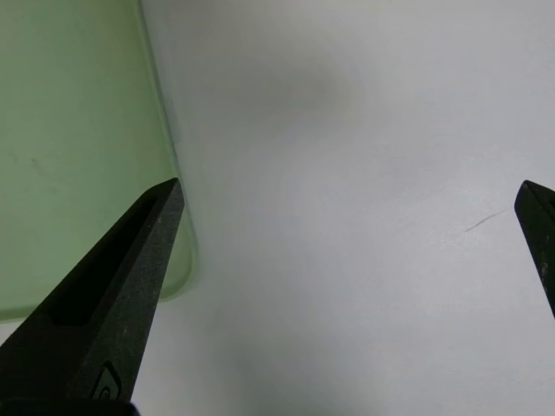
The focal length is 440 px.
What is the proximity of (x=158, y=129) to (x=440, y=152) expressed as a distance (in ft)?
0.637

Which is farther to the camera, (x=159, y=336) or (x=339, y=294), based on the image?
(x=159, y=336)

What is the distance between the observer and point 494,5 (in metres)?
0.263

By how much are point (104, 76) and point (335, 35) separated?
0.161 metres

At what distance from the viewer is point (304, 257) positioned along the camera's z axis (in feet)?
1.025

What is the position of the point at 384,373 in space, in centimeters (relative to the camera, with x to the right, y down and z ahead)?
(8.1, 12.5, 31.9)

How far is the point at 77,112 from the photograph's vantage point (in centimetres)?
31.7

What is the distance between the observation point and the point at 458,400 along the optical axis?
0.314 m

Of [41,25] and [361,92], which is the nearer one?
[361,92]

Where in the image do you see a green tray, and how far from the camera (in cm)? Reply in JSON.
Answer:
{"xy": [12, 138], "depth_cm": 32.9}

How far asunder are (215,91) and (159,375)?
22.4 cm

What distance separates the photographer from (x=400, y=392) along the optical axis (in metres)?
0.320

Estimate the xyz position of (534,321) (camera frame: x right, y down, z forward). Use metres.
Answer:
(0.183, 0.081, 0.294)

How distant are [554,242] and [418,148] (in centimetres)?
19.9

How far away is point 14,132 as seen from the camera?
0.328 meters

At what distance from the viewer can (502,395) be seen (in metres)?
0.308

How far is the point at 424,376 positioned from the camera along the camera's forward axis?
0.315 metres
